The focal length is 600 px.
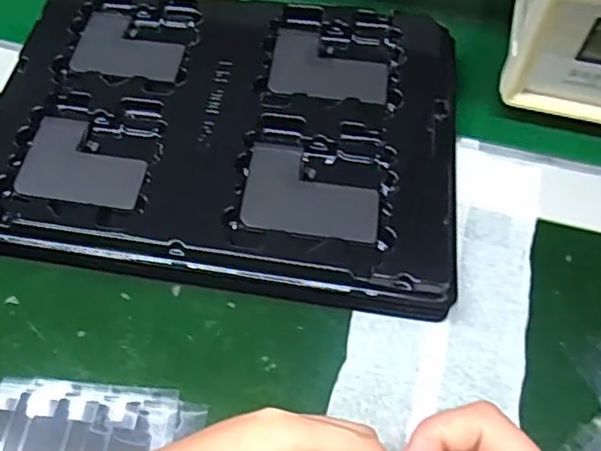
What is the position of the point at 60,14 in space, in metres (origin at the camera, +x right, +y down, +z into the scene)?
(-0.172, -0.151, 0.407)

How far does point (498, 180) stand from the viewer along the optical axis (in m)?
0.39

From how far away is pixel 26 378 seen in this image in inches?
12.01

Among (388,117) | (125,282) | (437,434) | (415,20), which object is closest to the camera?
(437,434)

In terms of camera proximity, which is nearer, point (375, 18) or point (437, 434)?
point (437, 434)

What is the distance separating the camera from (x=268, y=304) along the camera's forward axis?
0.34 metres

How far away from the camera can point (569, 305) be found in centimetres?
34.9

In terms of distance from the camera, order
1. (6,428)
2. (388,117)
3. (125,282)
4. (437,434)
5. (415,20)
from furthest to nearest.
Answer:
(415,20) > (388,117) > (125,282) > (6,428) > (437,434)

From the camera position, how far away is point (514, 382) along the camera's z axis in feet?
1.06

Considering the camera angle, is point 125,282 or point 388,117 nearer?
point 125,282

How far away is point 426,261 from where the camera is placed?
323 millimetres

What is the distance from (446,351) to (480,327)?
0.02 metres

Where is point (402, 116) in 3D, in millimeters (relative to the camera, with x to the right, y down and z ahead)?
(61, -67, 374)

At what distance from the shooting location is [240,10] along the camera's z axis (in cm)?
41.3

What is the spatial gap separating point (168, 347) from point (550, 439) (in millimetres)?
195

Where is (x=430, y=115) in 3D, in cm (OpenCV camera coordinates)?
(7.9, -6.8, 37.7)

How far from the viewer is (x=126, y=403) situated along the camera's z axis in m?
0.30

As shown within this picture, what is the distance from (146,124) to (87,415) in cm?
17.6

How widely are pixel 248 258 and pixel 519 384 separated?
0.500ft

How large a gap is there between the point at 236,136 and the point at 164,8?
134 mm

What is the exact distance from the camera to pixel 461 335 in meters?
0.34

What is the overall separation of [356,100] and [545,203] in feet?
0.42

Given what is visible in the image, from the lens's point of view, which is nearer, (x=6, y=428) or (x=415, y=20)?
(x=6, y=428)
